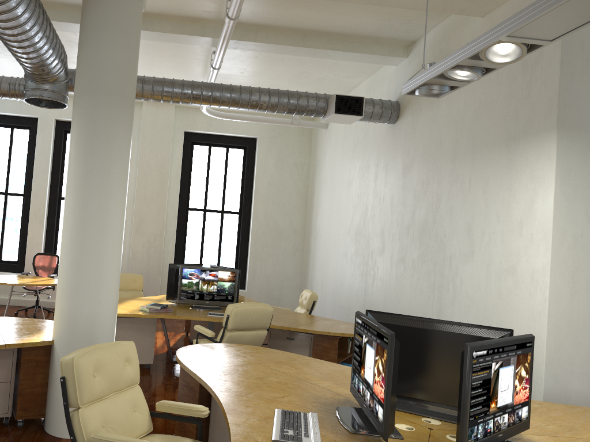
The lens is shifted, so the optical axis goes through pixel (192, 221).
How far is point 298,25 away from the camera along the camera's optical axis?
642cm

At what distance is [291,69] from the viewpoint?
8.05m

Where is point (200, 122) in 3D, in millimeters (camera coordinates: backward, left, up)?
(-10891, -168, 2106)

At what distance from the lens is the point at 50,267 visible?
9845 mm

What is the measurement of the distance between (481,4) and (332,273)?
16.8 feet

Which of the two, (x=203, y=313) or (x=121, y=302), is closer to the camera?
(x=203, y=313)

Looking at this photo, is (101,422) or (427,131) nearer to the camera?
(101,422)

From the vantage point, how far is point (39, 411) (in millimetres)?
4221

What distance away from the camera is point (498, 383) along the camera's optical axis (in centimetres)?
244

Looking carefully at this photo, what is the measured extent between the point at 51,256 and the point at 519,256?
7.82 metres

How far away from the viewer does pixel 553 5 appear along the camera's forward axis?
2.41 meters

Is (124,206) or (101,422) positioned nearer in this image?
(101,422)

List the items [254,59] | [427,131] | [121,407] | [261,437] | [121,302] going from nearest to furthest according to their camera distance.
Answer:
[261,437]
[121,407]
[427,131]
[121,302]
[254,59]

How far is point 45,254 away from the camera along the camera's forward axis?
32.5ft

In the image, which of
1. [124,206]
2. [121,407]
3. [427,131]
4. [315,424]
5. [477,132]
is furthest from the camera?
[427,131]

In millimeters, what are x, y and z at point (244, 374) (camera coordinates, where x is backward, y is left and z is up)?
(-3560, -360, -1074)

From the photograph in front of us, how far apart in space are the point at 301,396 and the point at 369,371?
575 millimetres

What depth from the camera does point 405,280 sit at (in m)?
6.38

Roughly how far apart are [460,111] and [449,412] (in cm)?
368

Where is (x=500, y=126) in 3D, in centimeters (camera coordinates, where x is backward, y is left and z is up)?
(-480, -289, 89)

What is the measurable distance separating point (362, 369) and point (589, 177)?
2.80 metres

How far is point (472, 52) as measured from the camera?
3.03 m

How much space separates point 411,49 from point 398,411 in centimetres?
528
